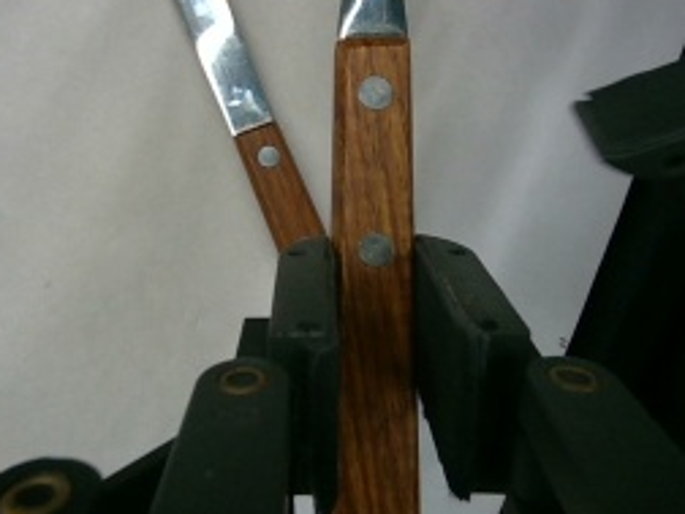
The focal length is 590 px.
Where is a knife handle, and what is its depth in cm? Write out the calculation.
Position in the image: (265, 153)
Edges: (256, 194), (299, 176)
Size in the image = √((299 − 256)² + (194 − 176)²) = 47 px
Real size ≈ 1.3 cm
Distance = focal length × real size / size in the image = 590 × 1.3 / 47 = 16.3 cm
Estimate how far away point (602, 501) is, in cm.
5.0
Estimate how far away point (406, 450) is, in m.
0.086
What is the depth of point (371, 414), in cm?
8.6
